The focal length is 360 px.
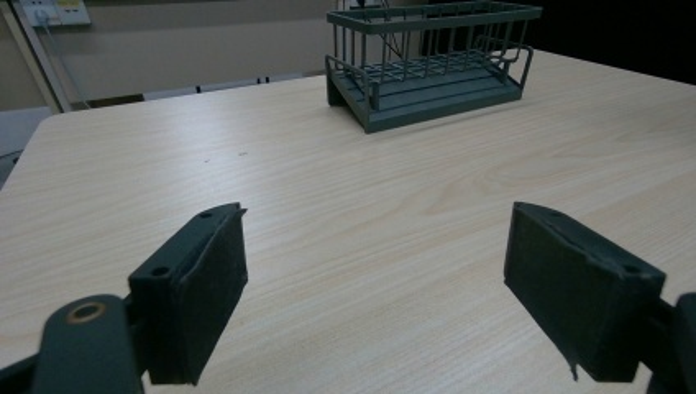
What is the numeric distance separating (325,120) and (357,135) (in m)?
0.06

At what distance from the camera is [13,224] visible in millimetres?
263

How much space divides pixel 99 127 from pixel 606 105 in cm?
64.8

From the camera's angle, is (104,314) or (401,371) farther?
(401,371)

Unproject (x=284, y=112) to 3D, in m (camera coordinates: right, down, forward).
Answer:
(-0.083, -0.111, 0.464)

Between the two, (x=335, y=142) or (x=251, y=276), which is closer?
(x=251, y=276)

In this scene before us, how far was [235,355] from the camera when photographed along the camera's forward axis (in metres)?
0.17

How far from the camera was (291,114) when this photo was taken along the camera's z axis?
46.0 centimetres

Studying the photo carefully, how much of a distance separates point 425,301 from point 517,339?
0.05m

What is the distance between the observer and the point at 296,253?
0.768ft

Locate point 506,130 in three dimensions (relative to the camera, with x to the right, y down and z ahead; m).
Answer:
(0.181, -0.076, 0.406)

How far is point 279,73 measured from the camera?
1.68 metres

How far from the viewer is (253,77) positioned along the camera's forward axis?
1633 mm

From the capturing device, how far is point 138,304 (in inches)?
2.51

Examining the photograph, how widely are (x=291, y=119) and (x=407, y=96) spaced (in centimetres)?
14.6

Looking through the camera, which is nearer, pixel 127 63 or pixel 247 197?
pixel 247 197

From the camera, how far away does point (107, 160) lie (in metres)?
0.35

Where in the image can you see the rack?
(425, 63)
